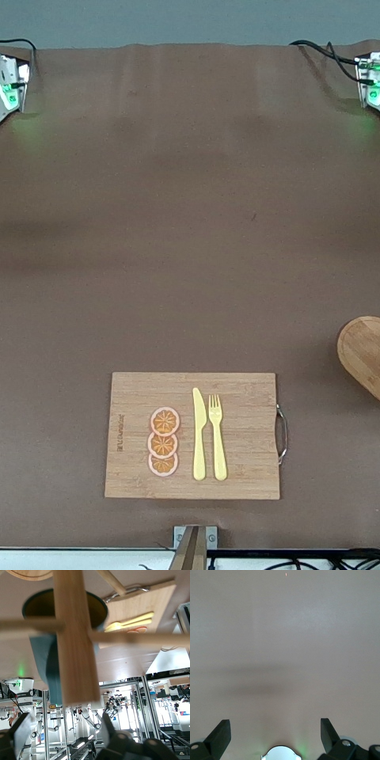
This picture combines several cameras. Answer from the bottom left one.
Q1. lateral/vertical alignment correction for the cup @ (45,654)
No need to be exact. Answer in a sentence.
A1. Shift it 1 centimeter left and 7 centimeters up.

